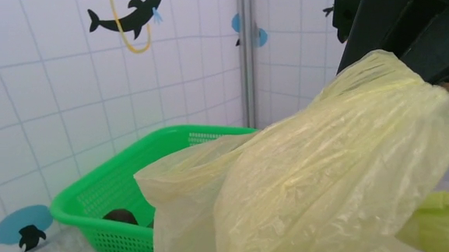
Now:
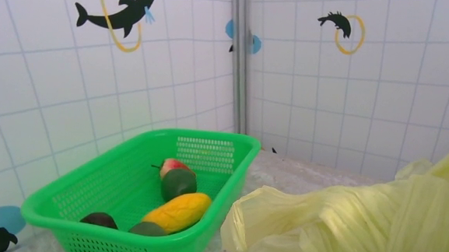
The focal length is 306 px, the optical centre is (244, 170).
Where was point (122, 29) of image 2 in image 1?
[132, 32]
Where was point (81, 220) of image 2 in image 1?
[104, 217]
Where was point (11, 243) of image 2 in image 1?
[40, 238]
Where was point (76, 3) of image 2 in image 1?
[88, 10]
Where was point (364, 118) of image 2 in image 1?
hidden
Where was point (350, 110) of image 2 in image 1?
hidden
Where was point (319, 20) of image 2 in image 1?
[324, 11]
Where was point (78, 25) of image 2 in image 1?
[91, 31]
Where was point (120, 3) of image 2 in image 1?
[129, 6]
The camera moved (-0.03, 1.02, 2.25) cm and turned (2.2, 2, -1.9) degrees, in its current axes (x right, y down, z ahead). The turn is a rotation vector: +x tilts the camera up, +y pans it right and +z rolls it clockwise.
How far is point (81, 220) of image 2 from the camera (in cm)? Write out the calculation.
In image 1: (104, 217)
Lens distortion: small
Without the rotation = (104, 217) rotated by (-2.2, -2, 1.9) degrees = (88, 225)
Parallax in x = 88 - 81 = 7 px, too small to triangulate
Depth by eye ~ 43.3 cm
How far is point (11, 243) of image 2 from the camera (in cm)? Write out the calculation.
In image 1: (40, 238)
Lens distortion: small
Without the rotation = (40, 238) rotated by (-2.2, -2, 1.9) degrees = (20, 245)
Parallax in x = 20 - 11 = 9 px, too small to triangulate
Depth by eye ~ 49.7 cm
